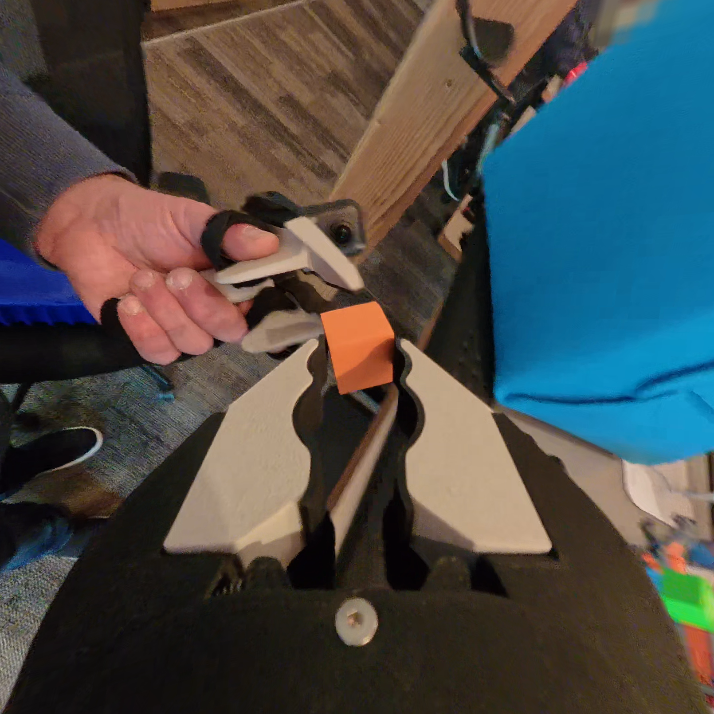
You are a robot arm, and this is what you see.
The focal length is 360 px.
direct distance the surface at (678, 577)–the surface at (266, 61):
2.73 m
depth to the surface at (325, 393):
1.53 m
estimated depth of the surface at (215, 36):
2.00 m
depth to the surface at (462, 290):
0.44 m
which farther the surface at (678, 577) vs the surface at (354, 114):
the surface at (354, 114)
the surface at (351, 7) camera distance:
2.78 m
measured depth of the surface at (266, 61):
2.13 m
